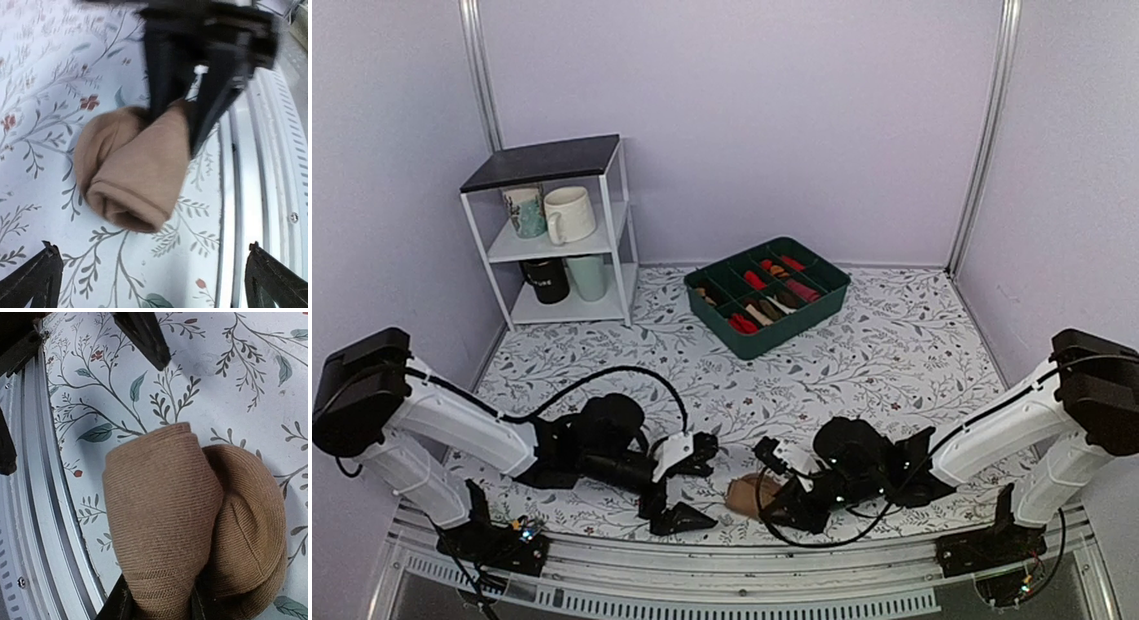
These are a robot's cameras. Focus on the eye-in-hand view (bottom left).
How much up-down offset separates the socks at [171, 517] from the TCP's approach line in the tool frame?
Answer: 4.1 cm up
